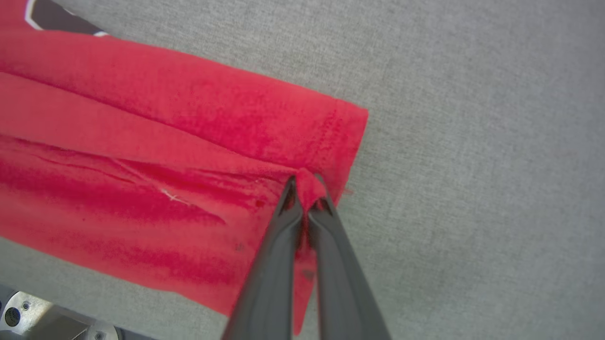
1. How much distance separates the camera from the point at (390, 280) in millimetres?
137 mm
2. Range to the point at (435, 93) in millimetres?
136 mm
3. For the log: distance between the point at (435, 93) and the point at (556, 62) in millimetres?
102 mm
